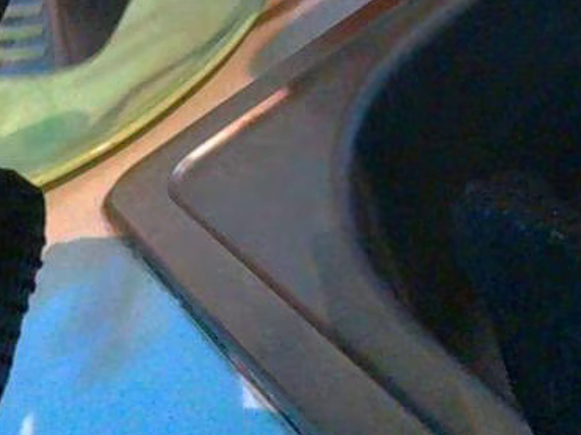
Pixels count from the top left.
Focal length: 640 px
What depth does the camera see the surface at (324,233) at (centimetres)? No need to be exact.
19cm.

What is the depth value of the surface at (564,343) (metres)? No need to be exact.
The surface at (564,343) sits about 0.08m away.

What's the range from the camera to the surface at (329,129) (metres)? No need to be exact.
Looks like 0.23m.

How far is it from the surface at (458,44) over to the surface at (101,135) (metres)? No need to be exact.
It's about 0.16m.

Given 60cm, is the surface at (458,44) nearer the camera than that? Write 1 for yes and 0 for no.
1

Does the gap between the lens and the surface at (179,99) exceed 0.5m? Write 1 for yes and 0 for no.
0

